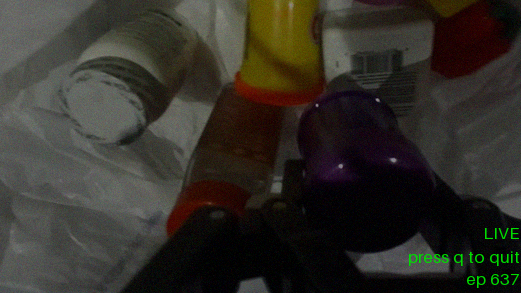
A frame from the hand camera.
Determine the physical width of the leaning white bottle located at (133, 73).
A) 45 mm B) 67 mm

A

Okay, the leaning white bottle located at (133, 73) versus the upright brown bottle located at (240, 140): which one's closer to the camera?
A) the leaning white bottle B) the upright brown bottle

A

